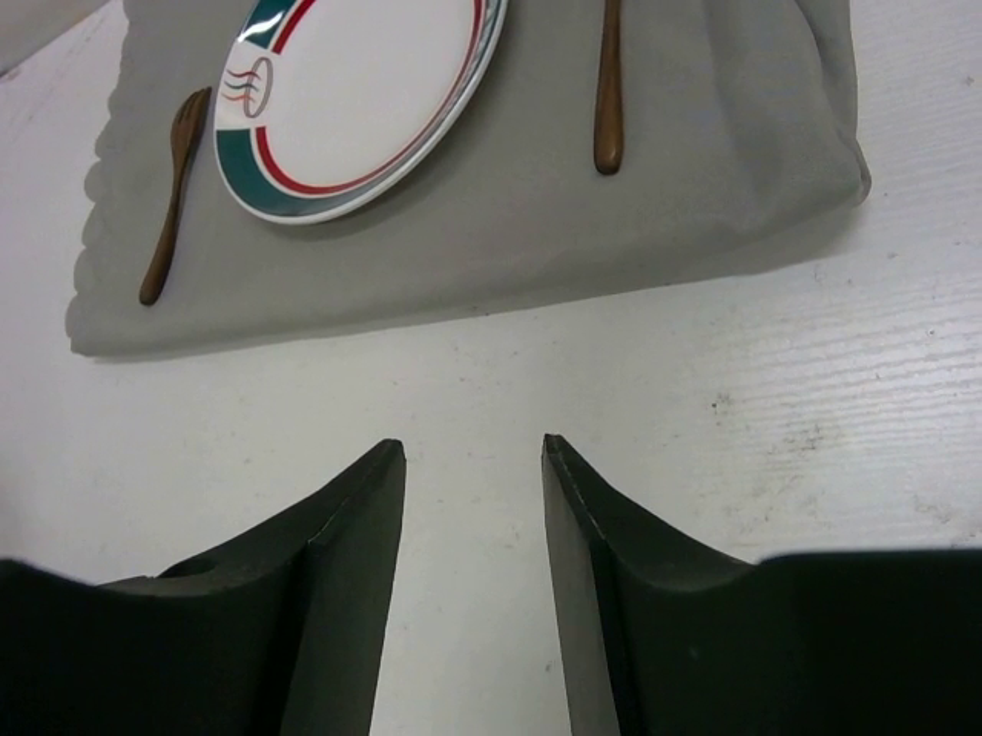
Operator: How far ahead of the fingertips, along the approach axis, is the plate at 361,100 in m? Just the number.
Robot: 0.239
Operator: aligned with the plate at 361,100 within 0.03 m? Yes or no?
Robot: no
